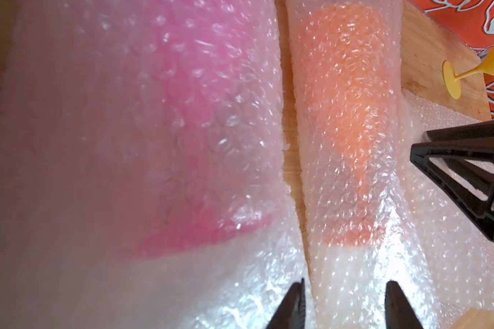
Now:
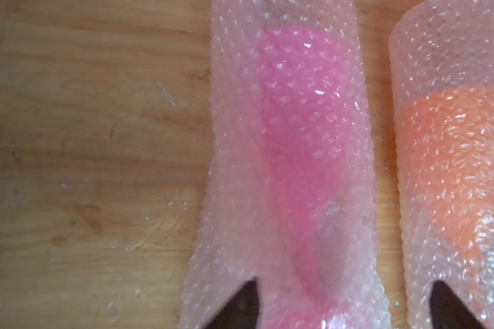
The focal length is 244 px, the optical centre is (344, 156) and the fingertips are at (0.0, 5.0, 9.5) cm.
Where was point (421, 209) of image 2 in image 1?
[317, 116]
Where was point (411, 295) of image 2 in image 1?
[309, 202]
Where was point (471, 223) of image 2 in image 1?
[361, 118]
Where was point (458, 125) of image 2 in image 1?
[350, 33]
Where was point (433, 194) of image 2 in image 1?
[328, 99]
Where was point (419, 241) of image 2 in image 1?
[315, 147]
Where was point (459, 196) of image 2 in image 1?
[350, 96]
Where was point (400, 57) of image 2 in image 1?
out of view
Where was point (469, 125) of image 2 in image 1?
[359, 34]
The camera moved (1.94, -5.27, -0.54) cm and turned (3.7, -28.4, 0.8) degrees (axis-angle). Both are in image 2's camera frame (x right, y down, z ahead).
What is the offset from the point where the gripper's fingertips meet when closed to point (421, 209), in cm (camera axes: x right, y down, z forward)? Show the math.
Match in image 1: (317, 116)
Lens distortion: small, but non-square pixels can throw off triangulation
Depth by eye: about 18.8 cm
Right of the camera: about 6.0 cm
Down from the camera: about 3.9 cm
Offset = (right, down, depth) - fingertips = (6.0, 3.9, 18.8) - (0.0, 5.0, 9.5) = (6.0, -1.1, 9.3) cm
If I closed now, would that point be between the fingertips? no
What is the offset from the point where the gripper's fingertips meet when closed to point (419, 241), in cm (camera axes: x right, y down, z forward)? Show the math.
Match in image 1: (315, 147)
Lens distortion: small, but non-square pixels can throw off triangulation
Depth by eye: about 18.8 cm
Right of the camera: about 5.8 cm
Down from the camera: about 6.1 cm
Offset = (right, down, depth) - fingertips = (5.8, 6.1, 18.8) - (0.0, 5.0, 9.5) = (5.8, 1.1, 9.3) cm
If I closed now, would that point be between the fingertips? no
